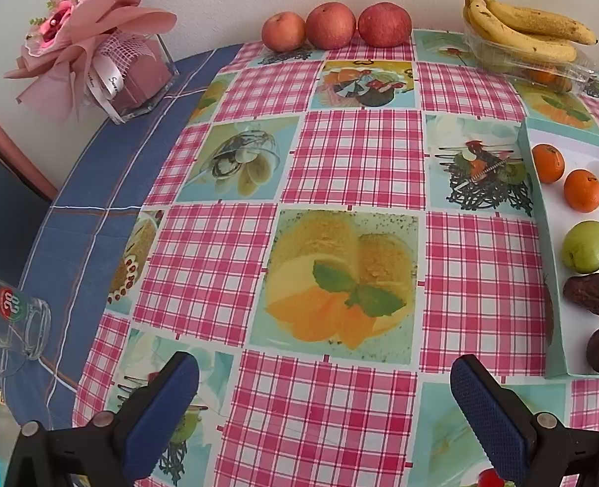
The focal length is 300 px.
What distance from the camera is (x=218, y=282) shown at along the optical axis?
0.239m

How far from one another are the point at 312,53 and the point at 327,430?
0.463m

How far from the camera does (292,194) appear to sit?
0.862 feet

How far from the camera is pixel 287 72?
35.9 cm

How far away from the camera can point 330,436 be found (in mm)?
162

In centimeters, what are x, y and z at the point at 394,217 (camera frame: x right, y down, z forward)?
(7.4, -2.1, 22.8)

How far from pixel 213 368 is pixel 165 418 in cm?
13.9

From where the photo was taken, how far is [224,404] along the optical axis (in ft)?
0.620

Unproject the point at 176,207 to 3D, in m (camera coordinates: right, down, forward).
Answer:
(-0.127, -0.038, 0.294)

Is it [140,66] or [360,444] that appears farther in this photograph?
[140,66]

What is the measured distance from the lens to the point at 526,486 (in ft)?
0.109

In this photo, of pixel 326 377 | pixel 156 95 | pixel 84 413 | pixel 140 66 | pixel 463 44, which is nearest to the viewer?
pixel 326 377

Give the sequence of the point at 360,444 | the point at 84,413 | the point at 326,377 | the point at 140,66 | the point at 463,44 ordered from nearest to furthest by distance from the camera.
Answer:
the point at 360,444 → the point at 326,377 → the point at 84,413 → the point at 463,44 → the point at 140,66

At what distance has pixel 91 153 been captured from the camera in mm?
437

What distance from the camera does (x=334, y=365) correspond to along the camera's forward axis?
0.187m

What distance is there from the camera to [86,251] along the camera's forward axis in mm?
310

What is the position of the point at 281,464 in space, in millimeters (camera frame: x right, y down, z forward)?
(-14, 142, 158)

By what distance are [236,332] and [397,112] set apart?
0.843 ft

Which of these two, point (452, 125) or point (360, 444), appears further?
point (452, 125)

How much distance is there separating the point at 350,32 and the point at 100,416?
0.477 m

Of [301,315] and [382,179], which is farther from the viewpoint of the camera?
[382,179]

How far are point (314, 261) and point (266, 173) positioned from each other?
10.7cm
